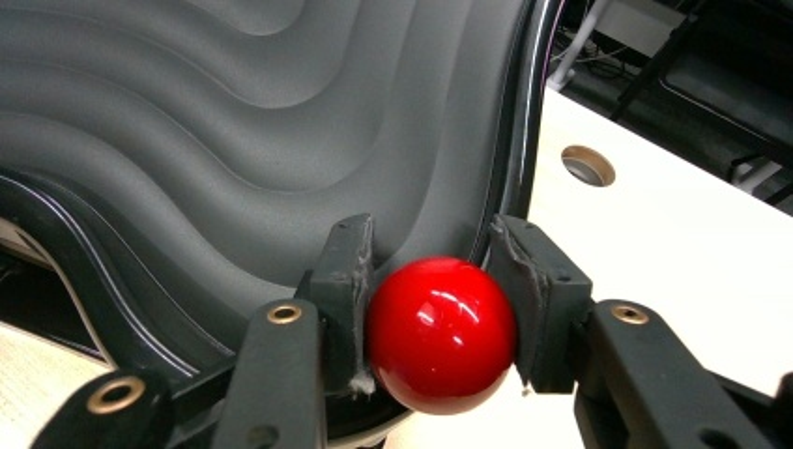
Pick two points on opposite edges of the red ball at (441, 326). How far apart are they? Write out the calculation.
Actual span: about 3.3 cm
Edges: (441, 257), (441, 414)
Apparent span = 414 - 257 = 157 px
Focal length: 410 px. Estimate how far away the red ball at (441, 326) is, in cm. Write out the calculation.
Distance = focal length * actual span / apparent span = 410 * 3.3 / 157 = 8.6 cm
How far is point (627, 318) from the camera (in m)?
0.07
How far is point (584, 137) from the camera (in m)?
0.38
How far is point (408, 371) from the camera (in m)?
0.08
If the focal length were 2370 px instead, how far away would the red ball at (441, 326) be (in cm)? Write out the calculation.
Distance = focal length * actual span / apparent span = 2370 * 3.3 / 157 = 49.8 cm
